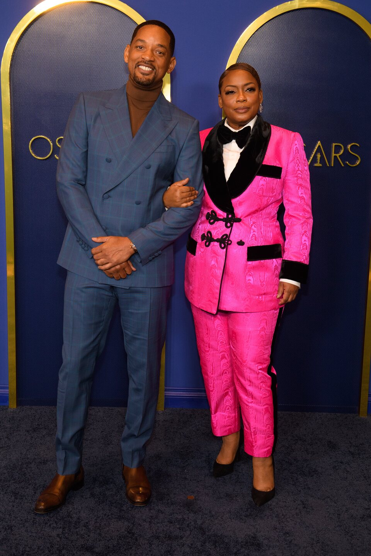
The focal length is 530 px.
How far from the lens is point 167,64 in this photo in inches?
80.1

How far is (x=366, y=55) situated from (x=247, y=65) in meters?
0.95

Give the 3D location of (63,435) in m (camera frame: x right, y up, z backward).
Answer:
(-0.48, -0.62, -2.09)

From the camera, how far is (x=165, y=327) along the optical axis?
2238 millimetres

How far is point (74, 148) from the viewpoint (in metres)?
1.98

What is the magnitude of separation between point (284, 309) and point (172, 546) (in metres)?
1.43

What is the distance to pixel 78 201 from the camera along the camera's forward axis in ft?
6.44

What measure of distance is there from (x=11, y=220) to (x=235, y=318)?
54.0 inches

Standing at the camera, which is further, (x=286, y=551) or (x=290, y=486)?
(x=290, y=486)

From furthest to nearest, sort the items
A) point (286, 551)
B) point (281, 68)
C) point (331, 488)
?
point (281, 68)
point (331, 488)
point (286, 551)

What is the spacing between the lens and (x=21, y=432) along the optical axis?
2.66 meters

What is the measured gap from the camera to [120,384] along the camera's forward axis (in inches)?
118

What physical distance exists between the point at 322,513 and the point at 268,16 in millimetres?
2320

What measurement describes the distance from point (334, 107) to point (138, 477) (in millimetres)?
2038

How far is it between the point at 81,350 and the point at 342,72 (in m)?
1.92

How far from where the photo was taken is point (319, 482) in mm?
2307

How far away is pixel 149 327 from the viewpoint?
6.88 feet

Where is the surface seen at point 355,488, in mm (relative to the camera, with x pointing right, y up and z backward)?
(729, -903, -2262)

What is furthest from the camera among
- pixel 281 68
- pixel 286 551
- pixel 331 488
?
pixel 281 68

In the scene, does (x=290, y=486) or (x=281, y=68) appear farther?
(x=281, y=68)

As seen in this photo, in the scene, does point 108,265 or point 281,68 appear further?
point 281,68

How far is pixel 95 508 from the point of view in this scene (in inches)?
81.4

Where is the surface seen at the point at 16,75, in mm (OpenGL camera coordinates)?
(-864, 1034, -2697)
